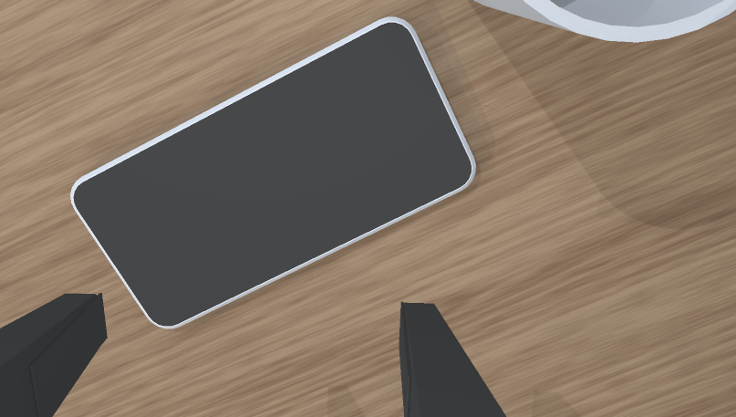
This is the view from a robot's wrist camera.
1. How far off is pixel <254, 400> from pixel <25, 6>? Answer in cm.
About 18.7 cm.
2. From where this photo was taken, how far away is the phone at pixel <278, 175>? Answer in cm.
Around 23.6 cm.
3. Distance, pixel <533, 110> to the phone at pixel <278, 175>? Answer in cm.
They're about 10.5 cm apart.
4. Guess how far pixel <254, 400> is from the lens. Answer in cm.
Close to 27.3 cm.
